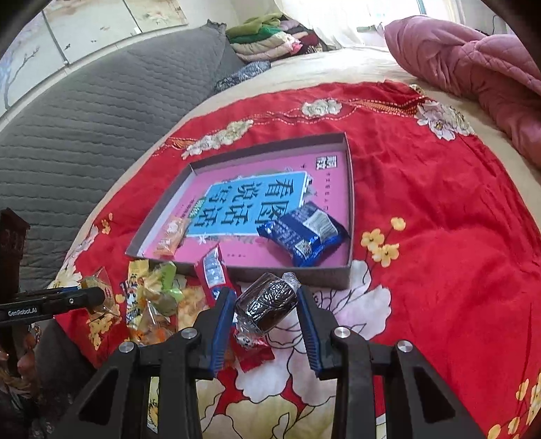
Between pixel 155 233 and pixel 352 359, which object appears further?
pixel 155 233

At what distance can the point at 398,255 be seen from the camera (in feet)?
0.547

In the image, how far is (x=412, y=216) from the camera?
193 millimetres

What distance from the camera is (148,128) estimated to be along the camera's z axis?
2.607ft

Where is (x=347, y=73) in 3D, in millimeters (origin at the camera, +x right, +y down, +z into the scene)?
(286, -550, 626)

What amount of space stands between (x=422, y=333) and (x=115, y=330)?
1.099 ft

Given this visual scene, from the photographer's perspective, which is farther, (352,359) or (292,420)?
(292,420)

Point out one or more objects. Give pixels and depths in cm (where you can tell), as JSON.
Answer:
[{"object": "tray", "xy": [293, 272]}, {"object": "dark round cake", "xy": [267, 303], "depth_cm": 10.5}, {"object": "blue packet", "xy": [300, 233], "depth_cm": 19.2}]

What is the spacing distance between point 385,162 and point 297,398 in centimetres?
27.6

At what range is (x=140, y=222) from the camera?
1.259 feet

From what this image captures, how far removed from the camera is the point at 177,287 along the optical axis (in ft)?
0.759

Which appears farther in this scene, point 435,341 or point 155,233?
point 155,233

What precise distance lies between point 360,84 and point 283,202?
0.429 meters

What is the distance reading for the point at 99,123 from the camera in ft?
1.921

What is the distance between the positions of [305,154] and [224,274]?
9.28 inches

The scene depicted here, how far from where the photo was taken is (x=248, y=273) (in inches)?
7.29

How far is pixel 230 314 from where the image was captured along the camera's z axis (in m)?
0.098

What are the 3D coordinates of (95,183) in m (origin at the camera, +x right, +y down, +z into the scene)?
(-0.637, -0.149, 0.586)
